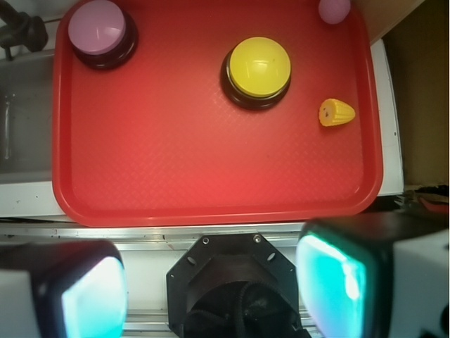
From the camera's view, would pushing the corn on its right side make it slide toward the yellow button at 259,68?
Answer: yes
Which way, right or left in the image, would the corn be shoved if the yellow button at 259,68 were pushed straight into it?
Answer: right
